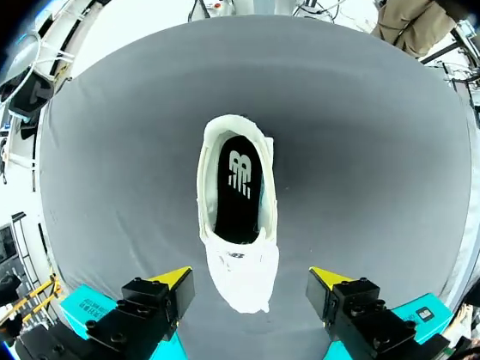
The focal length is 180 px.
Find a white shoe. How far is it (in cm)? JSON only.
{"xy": [234, 180], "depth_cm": 22.9}
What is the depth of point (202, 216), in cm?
19.3
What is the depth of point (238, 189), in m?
0.231
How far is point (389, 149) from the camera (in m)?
0.246
